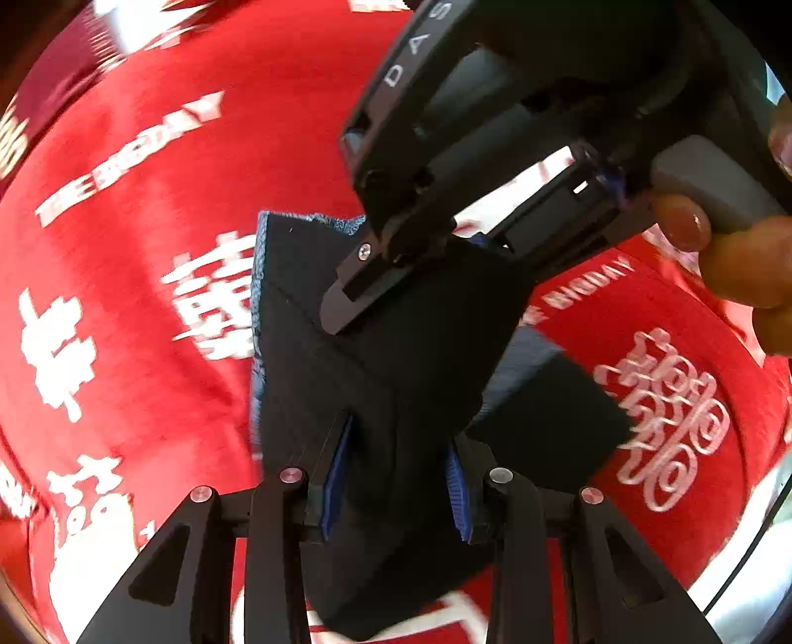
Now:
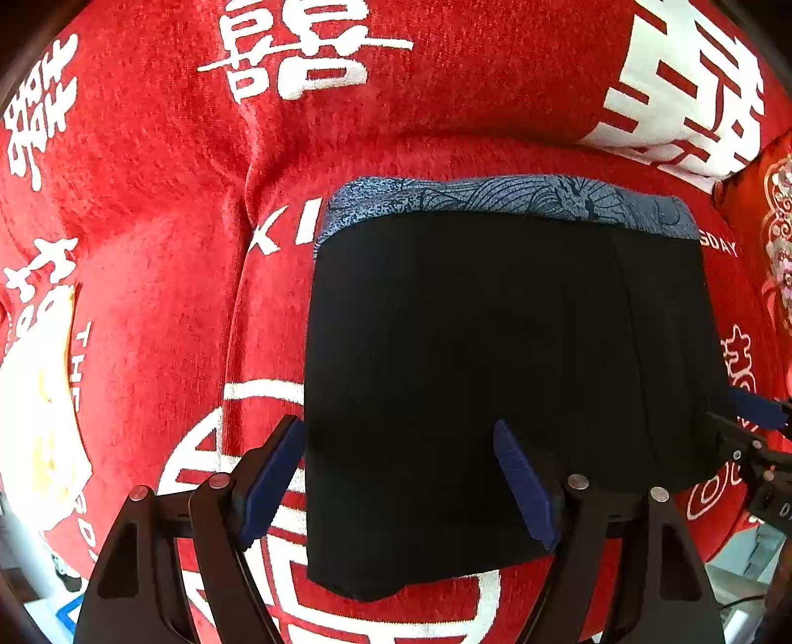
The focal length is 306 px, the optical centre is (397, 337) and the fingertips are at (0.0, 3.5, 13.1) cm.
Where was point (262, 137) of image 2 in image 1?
[235, 384]
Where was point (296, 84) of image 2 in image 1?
[241, 349]
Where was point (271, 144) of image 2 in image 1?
[242, 388]
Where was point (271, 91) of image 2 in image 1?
[228, 354]
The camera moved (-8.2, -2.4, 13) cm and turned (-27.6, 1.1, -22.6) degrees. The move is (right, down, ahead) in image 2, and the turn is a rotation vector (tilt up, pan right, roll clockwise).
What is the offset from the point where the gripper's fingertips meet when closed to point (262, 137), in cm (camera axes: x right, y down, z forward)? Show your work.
Same point in image 1: (235, 384)
Lens distortion: too large to triangulate
Depth by eye ≈ 19.7 cm
Right of the camera ≈ -11.4 cm
Down from the camera ≈ -16.7 cm
Offset = (right, down, depth) - fingertips = (-11.4, -16.7, 19.7) - (0.0, 3.5, 13.1) = (-11.4, -20.2, 6.6) cm
Between the fingers? no
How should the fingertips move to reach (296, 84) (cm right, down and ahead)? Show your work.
Same point in image 1: (241, 349)
Lens distortion: too large to triangulate
Depth by eye ≈ 15.8 cm
Right of the camera ≈ -7.4 cm
Down from the camera ≈ -18.5 cm
Offset = (right, down, depth) - fingertips = (-7.4, -18.5, 15.8) - (0.0, 3.5, 13.1) = (-7.4, -22.0, 2.7) cm
Between the fingers? no
